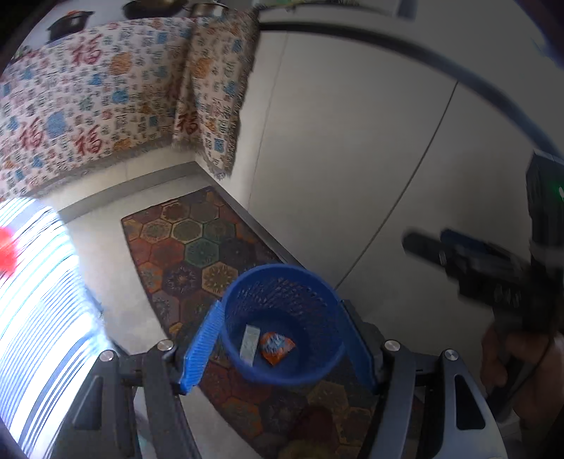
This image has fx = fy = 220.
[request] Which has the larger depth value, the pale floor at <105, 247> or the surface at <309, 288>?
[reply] The more distant is the pale floor at <105, 247>.
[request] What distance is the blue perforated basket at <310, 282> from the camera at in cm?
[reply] Somewhere near 46 centimeters.
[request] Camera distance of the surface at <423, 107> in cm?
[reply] Roughly 26 centimeters from the viewpoint.
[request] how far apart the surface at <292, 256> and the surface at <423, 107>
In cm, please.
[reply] Estimated: 58 centimeters.
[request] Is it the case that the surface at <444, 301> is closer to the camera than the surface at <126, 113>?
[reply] Yes.
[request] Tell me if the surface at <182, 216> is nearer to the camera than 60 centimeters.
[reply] No.
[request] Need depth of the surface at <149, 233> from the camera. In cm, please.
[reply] That's 75 centimeters.
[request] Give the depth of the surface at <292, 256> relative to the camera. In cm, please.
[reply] It's roughly 72 centimeters from the lens.
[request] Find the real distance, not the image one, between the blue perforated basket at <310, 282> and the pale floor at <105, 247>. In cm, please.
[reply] 78 centimeters
